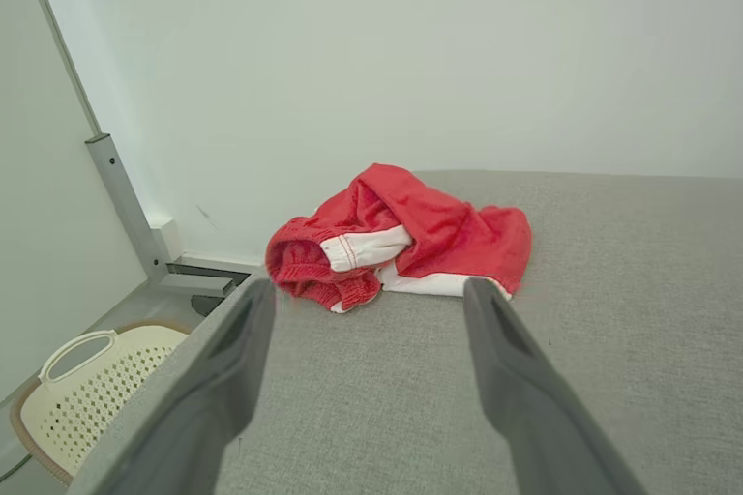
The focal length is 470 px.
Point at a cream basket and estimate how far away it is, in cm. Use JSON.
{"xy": [68, 403], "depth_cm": 69.4}
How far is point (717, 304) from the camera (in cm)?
28.7
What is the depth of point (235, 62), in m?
0.78
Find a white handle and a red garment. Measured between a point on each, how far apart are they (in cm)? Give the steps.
White handle: at (50, 364), depth ~ 68.6 cm
Red garment: at (395, 237), depth ~ 34.2 cm
Difference across the image ~ 51.2 cm
Depth difference = 68.6 - 34.2 = 34.4 cm
Total distance = sqrt(difference across the image**2 + depth difference**2) = sqrt(51.2**2 + 34.4**2) = 61.7 cm
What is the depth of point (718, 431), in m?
0.23
